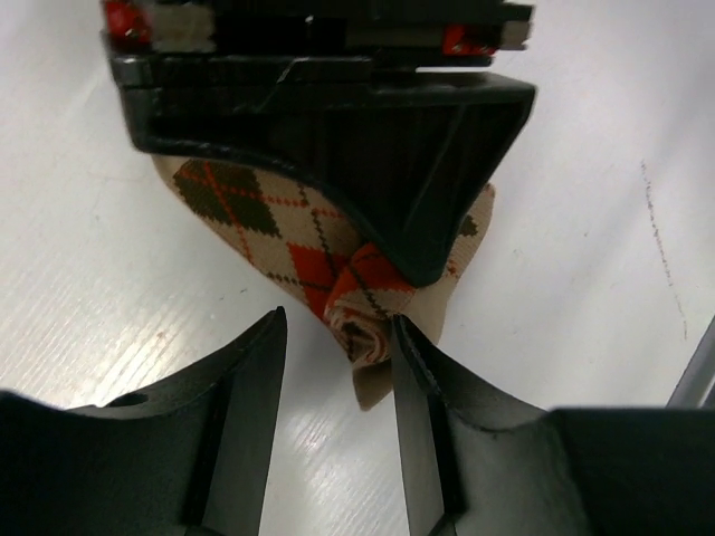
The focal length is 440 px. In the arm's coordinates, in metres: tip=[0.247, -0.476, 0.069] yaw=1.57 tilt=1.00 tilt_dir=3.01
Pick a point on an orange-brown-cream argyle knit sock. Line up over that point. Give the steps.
Orange-brown-cream argyle knit sock: pixel (288, 231)
Spot straight below the gripper: (332, 322)
Offset right in the picture: about -0.016 m
Offset up in the picture: about 0.039 m
Picture right, in the arm's axes = (cos(yaw), sin(yaw)) = (cos(1.57), sin(1.57)) = (0.001, 1.000)
Picture up, in the arm's axes = (-sin(yaw), cos(yaw)) = (-1.000, 0.001)
Move = offset right * picture right + offset up * picture up = -0.016 * (0.001, 1.000) + 0.039 * (-1.000, 0.001) = (-0.039, -0.016) m
Goal = tip + move = (0.247, -0.476) + (-0.039, -0.016) = (0.208, -0.492) m
Distance to move = sqrt((-0.039)^2 + (-0.016)^2) = 0.042 m
Already lined up (within 0.02 m)? 0.042 >= 0.02, so no
